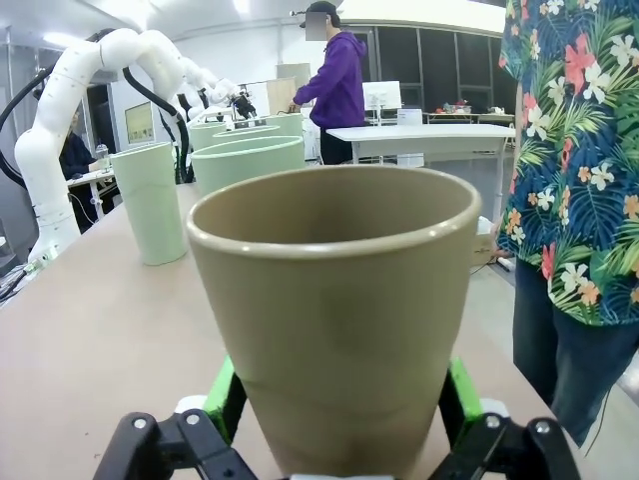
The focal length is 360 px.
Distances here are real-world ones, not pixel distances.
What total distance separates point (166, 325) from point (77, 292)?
0.194m

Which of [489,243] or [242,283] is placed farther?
[489,243]

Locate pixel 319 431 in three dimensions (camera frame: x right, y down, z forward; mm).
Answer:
(0, 45, 82)

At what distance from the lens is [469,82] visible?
5.607m

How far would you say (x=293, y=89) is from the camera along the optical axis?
7.138 ft

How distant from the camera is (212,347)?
29.4cm

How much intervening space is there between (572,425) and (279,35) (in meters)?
6.151

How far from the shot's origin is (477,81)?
560.2 cm

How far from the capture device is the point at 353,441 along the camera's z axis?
8.3 centimetres

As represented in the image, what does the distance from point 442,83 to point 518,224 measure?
20.326 ft

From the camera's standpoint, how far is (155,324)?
1.090ft

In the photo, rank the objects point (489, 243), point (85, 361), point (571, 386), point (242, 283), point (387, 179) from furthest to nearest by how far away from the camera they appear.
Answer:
point (489, 243)
point (571, 386)
point (85, 361)
point (387, 179)
point (242, 283)

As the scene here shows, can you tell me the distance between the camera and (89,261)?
0.507 meters

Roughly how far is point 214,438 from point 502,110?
23.715ft

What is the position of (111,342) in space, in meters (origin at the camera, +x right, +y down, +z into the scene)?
(-0.208, 0.091, 0.305)

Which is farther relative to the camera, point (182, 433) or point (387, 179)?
point (387, 179)

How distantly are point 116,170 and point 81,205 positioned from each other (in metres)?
2.585

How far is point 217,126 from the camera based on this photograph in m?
0.768

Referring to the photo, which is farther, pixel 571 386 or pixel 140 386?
pixel 571 386

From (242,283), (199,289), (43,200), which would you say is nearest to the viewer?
(242,283)

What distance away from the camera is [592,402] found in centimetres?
45.6

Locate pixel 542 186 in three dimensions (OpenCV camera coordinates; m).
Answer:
(0.327, -0.095, 0.447)

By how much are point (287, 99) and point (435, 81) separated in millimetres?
4560
